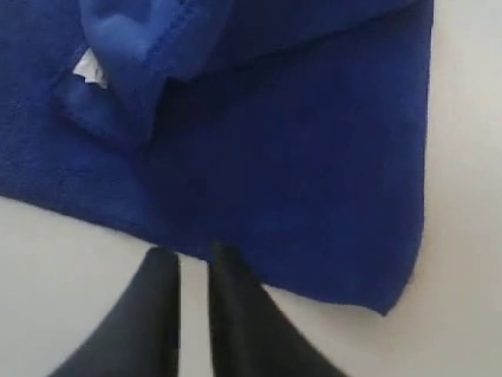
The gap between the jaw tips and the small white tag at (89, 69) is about 220 millimetres.
